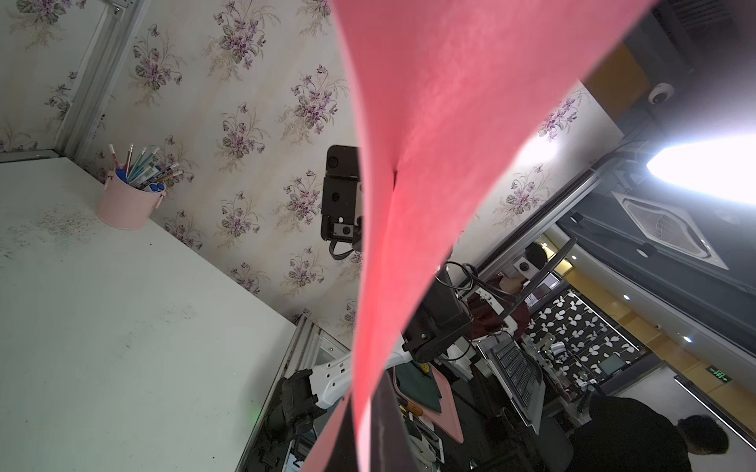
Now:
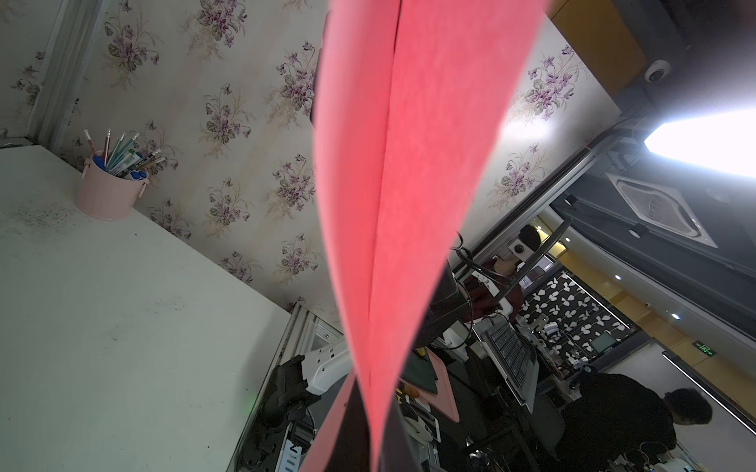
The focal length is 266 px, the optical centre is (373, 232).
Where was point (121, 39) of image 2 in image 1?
[147, 61]
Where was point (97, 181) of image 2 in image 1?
[118, 192]
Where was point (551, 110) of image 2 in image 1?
[554, 132]
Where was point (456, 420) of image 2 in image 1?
[460, 441]
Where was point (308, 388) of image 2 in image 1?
[318, 403]
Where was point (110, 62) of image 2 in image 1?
[136, 81]
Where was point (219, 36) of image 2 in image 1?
[239, 59]
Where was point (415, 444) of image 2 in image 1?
[419, 463]
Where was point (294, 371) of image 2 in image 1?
[302, 385]
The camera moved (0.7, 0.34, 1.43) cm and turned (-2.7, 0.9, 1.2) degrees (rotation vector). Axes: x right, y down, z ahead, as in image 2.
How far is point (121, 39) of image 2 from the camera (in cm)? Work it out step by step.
In image 1: (147, 61)
Lens distortion: small, but non-square pixels can throw off triangulation
Depth by eye ≈ 59.2 cm
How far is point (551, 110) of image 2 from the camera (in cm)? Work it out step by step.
In image 1: (554, 132)
Lens distortion: small
Without the rotation = (554, 132) rotated by (2.7, -0.9, -1.2) degrees = (549, 115)
Shift in y = 115 - 110 = 5 px, too small to triangulate
Depth by eye ≈ 62.9 cm
